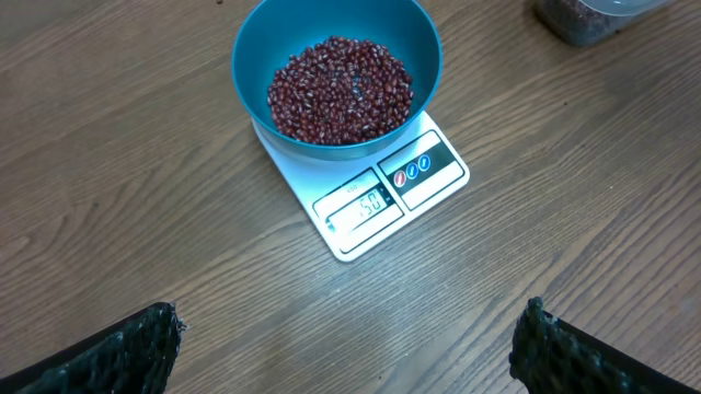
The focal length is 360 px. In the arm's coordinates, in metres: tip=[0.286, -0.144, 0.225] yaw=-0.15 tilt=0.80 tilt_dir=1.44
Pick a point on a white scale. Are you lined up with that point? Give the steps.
White scale: at (364, 195)
Going straight down, the gripper lands at: (353, 324)
Error right in the picture ≈ 0.009 m
Error up in the picture ≈ 0.114 m
Picture right, in the arm's axes = (cos(yaw), sin(yaw)) = (cos(-0.15), sin(-0.15)) = (0.989, -0.149)
Picture up, in the arm's axes = (-sin(yaw), cos(yaw)) = (0.149, 0.989)
Move = error right · picture right + error up · picture up = 0.009 · (0.989, -0.149) + 0.114 · (0.149, 0.989) = (0.026, 0.111) m
Goal = tip + move = (0.286, -0.144) + (0.026, 0.111) = (0.312, -0.033) m
Distance to move = √(0.026² + 0.111²) = 0.114 m
Lined up (within 0.02 m)? 0.114 ≥ 0.02, so no
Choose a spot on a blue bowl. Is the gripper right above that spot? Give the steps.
Blue bowl: at (288, 25)
Going straight down, the gripper lands at: (353, 324)
Error right in the picture ≈ -0.063 m
Error up in the picture ≈ 0.262 m
Picture right, in the arm's axes = (cos(yaw), sin(yaw)) = (cos(-0.15), sin(-0.15)) = (0.989, -0.149)
Picture up, in the arm's axes = (-sin(yaw), cos(yaw)) = (0.149, 0.989)
Move = error right · picture right + error up · picture up = -0.063 · (0.989, -0.149) + 0.262 · (0.149, 0.989) = (-0.023, 0.269) m
Goal = tip + move = (0.286, -0.144) + (-0.023, 0.269) = (0.263, 0.125) m
Distance to move = √((-0.023)² + 0.269²) = 0.270 m
Lined up (within 0.02 m)? 0.270 ≥ 0.02, so no
